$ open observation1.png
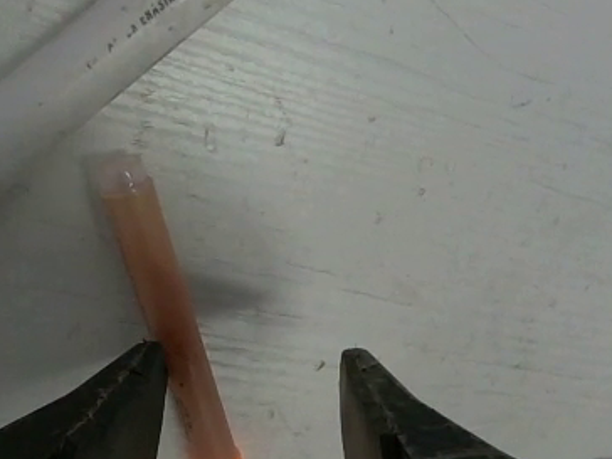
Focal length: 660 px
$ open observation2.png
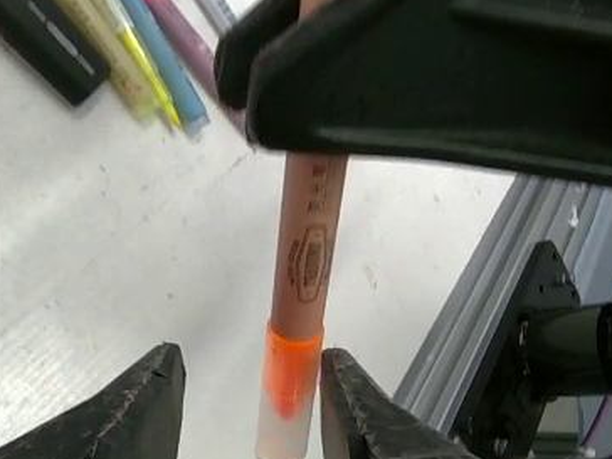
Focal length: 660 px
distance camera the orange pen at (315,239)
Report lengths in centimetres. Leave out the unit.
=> 12
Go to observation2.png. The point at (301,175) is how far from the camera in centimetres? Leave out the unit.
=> 11
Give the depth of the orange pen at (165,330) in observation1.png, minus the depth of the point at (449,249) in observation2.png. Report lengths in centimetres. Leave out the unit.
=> -28
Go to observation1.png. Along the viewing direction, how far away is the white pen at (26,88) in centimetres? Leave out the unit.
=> 12
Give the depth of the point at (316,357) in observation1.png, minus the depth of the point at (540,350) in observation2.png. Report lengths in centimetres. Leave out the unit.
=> -27
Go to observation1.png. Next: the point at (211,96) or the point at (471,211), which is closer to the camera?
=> point at (211,96)
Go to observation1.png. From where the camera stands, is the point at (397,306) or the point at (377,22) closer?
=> point at (377,22)
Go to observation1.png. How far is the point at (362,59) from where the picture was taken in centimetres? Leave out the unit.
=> 16
